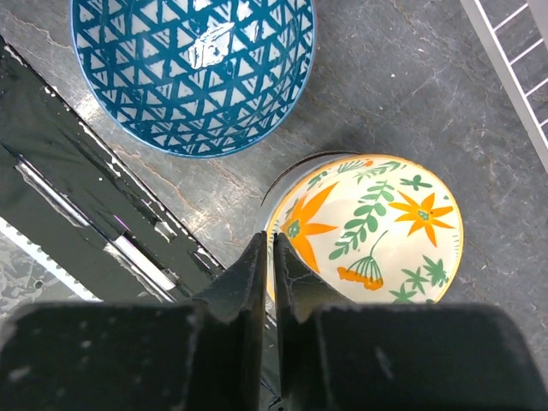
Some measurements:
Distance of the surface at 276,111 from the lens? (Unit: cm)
17.2

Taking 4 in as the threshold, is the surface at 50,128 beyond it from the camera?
yes

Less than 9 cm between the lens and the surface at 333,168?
no

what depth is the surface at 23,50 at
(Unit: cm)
24.5

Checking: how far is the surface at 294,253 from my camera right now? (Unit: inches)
4.6

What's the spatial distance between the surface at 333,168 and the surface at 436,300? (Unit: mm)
112

